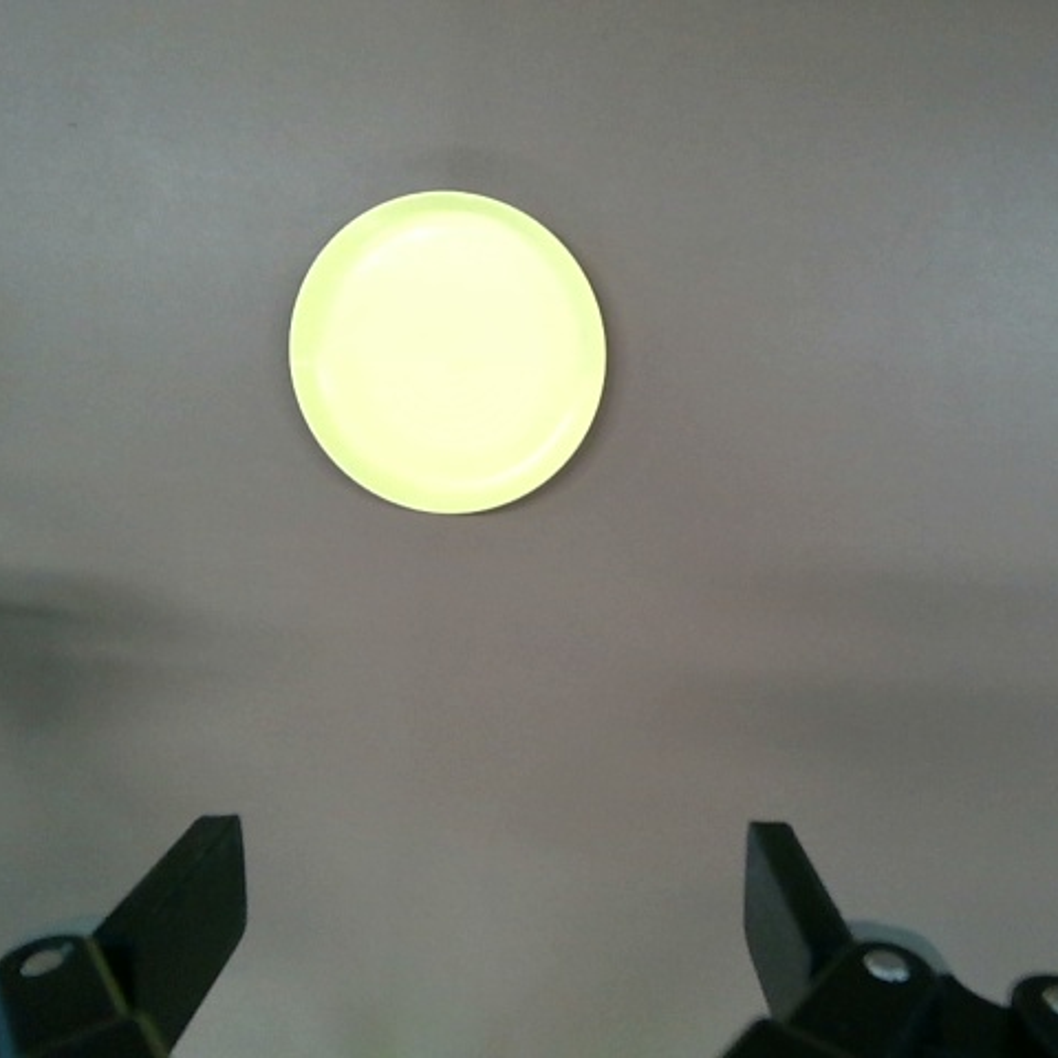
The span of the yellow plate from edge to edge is 187 millimeters.
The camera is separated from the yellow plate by 508 millimeters.
